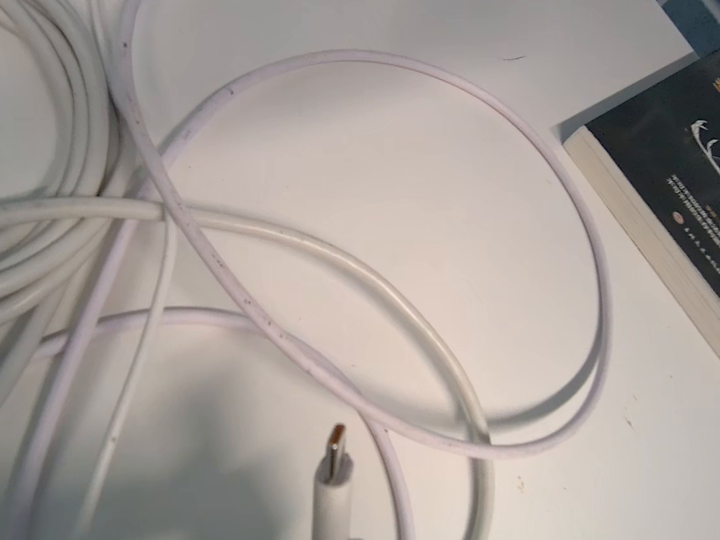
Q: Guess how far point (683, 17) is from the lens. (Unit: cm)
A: 40.0 cm
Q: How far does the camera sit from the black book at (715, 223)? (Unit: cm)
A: 23.4 cm
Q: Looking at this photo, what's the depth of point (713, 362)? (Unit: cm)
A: 21.5 cm
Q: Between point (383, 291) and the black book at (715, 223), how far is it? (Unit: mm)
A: 191 mm
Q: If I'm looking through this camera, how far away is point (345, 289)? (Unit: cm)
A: 14.7 cm
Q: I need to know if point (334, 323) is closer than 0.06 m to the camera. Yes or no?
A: no
